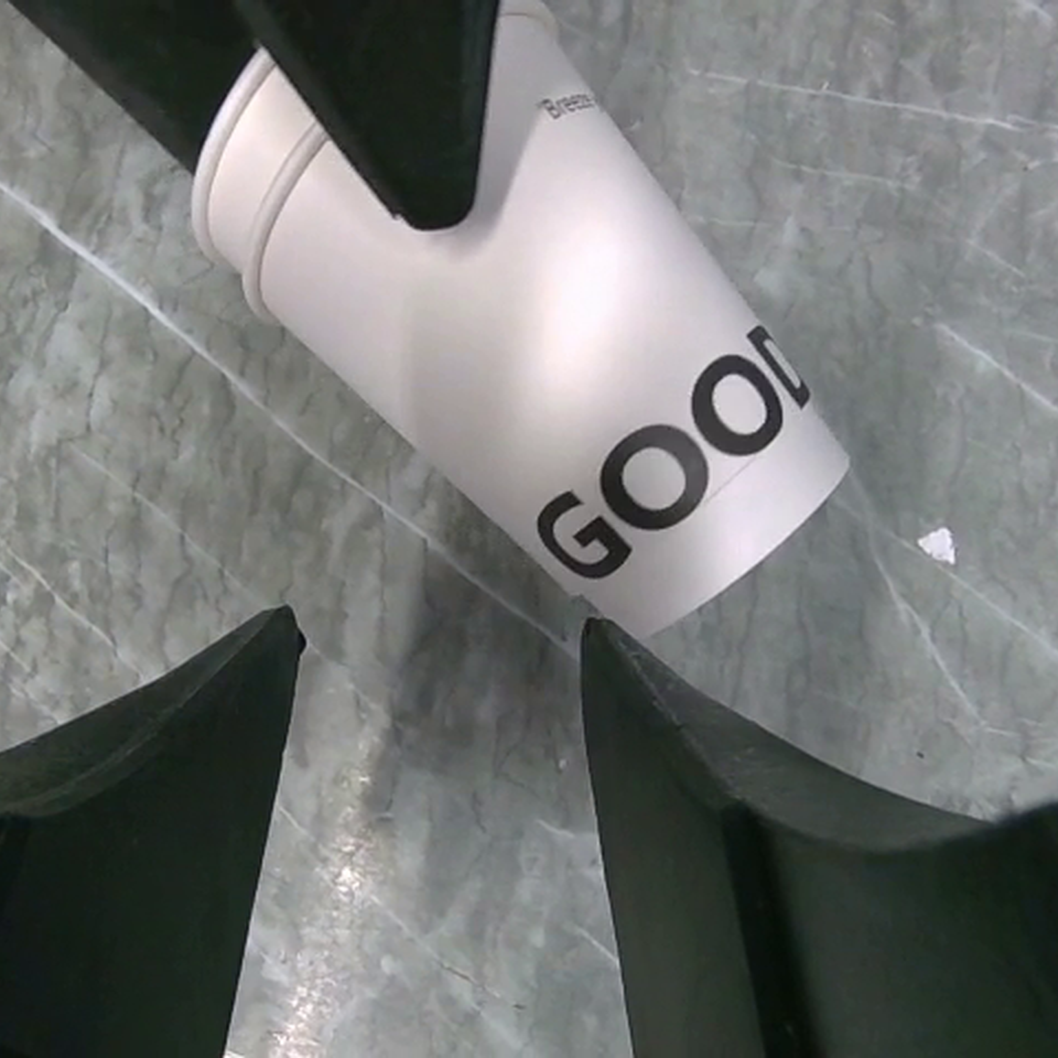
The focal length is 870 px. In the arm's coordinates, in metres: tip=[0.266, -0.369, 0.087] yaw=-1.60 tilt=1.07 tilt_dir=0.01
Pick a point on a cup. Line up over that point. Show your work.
Cup: pixel (541, 375)
Spot straight below the gripper: (470, 658)
Offset right in the image ≈ 0.018 m
Offset up in the image ≈ 0.047 m
Image right, in the arm's axes = (cos(yaw), sin(yaw)) = (cos(-1.60), sin(-1.60)) = (-0.029, -1.000)
Image up, in the arm's axes = (-sin(yaw), cos(yaw)) = (1.000, -0.029)
Move = offset right × image right + offset up × image up = 0.018 × (-0.029, -1.000) + 0.047 × (1.000, -0.029) = (0.046, -0.019) m
New position = tip + move = (0.266, -0.369) + (0.046, -0.019) = (0.312, -0.388) m
Distance to move = √(0.046² + (-0.019)²) = 0.050 m
Lined up before moving (within 0.02 m)? 0.050 ≥ 0.02, so no
